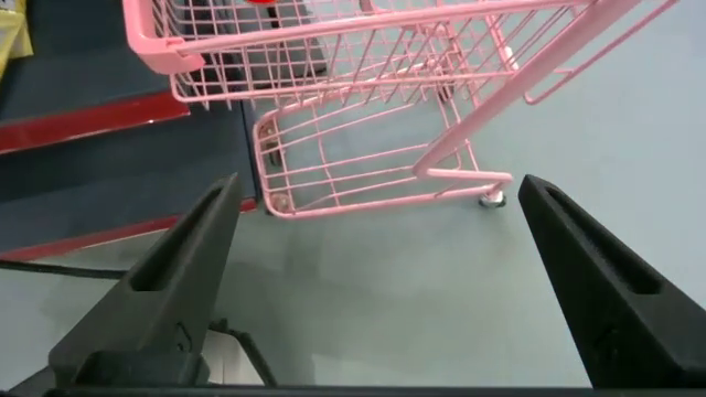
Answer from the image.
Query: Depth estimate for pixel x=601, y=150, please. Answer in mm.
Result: ~1081 mm
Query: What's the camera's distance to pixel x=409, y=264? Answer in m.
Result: ~0.976 m
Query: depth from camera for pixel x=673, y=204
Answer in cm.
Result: ~105.8 cm
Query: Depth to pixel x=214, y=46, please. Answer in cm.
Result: ~28.4 cm
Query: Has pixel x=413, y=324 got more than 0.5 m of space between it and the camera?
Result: yep
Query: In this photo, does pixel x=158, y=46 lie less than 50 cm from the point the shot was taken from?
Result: yep
